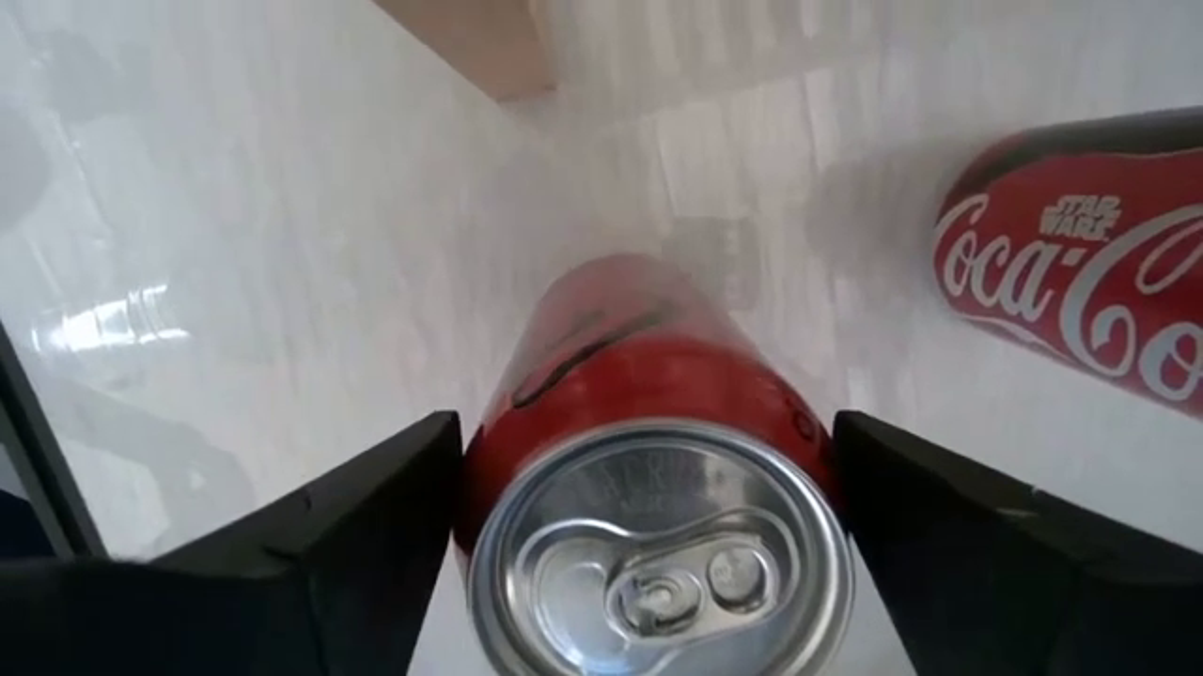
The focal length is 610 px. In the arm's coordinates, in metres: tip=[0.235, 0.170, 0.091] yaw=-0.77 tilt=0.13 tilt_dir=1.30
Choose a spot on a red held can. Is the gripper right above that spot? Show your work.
Red held can: pixel (649, 397)
Spot straight below the gripper: (658, 439)
Gap right in the image ~ -0.003 m
Gap up in the image ~ 0.014 m
Image right, in the arm's axes = (cos(yaw), sin(yaw)) = (cos(-0.77), sin(-0.77)) = (0.718, -0.696)
Image up, in the arm's axes = (-sin(yaw), cos(yaw)) = (0.696, 0.718)
Move = gap right * image right + gap up * image up = -0.003 * (0.718, -0.696) + 0.014 * (0.696, 0.718) = (0.008, 0.012) m
New position = tip + move = (0.235, 0.170) + (0.008, 0.012) = (0.243, 0.182) m
Distance to move = sqrt(0.008**2 + 0.012**2) = 0.014 m
Lined up (within 0.02 m)? 0.014 < 0.02, so yes
